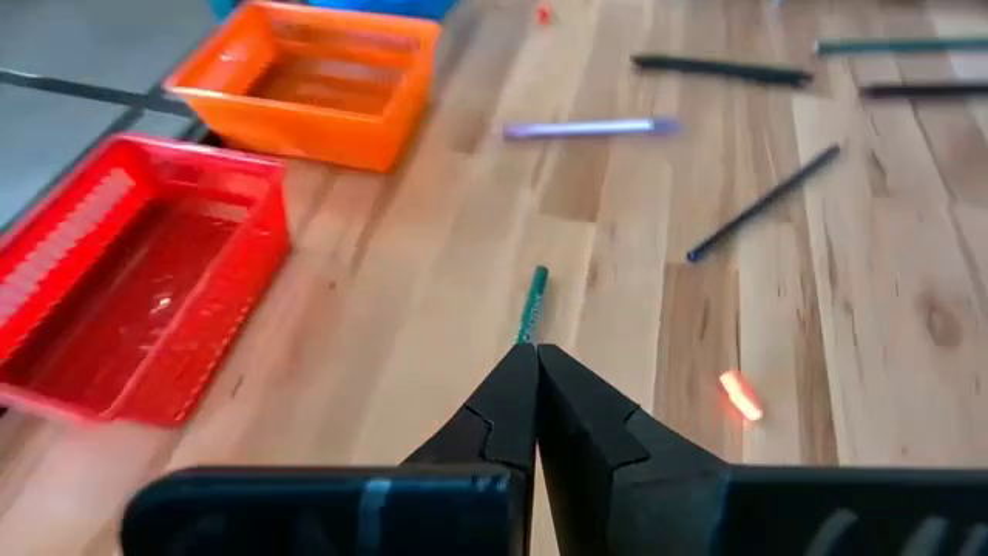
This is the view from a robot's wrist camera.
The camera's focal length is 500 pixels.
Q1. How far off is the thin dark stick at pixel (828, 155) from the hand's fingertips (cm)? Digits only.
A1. 34.5

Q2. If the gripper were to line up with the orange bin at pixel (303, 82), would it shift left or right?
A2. left

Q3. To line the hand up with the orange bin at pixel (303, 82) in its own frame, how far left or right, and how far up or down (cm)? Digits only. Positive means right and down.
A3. (-16.6, -7.0)

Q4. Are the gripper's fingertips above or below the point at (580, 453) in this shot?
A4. above

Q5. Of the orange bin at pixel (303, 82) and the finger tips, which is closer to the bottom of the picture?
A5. the finger tips

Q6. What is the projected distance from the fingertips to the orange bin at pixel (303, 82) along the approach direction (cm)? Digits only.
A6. 33.0

